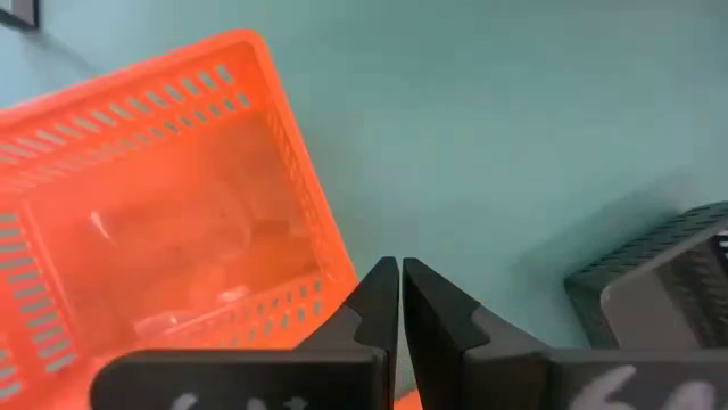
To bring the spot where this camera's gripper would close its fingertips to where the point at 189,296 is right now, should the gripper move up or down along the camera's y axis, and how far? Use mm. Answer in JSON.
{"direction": "down", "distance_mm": 28}

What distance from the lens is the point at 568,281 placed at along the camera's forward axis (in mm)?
204

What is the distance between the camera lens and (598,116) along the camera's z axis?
0.208m

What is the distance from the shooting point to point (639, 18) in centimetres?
20.7

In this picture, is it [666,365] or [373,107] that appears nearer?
[666,365]

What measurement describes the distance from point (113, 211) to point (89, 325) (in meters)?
0.061

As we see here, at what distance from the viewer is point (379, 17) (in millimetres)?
200

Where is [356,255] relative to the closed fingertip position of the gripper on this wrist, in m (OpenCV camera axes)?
(-0.016, 0.007, 0.094)

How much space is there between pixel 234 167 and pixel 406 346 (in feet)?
0.452

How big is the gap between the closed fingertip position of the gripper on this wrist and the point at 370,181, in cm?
10.0

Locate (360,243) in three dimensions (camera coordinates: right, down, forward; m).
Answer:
(-0.004, 0.019, 0.204)

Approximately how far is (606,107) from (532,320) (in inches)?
5.05

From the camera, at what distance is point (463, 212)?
207mm

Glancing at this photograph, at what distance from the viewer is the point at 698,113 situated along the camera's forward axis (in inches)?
8.28

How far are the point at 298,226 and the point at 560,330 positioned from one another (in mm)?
161

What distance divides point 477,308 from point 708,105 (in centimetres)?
23.6

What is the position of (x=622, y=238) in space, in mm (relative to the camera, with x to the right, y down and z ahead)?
(147, 17, 210)

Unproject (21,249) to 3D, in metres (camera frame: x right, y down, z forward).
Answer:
(-0.180, 0.022, 0.189)

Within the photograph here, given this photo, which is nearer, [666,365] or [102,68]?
[666,365]

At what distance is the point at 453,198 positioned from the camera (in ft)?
0.676

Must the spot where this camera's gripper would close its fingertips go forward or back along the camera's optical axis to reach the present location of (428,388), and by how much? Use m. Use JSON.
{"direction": "back", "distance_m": 0.032}

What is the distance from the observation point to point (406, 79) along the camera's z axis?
20.2 cm

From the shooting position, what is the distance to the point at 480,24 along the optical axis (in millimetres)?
202

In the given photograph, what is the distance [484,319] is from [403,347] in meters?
0.153
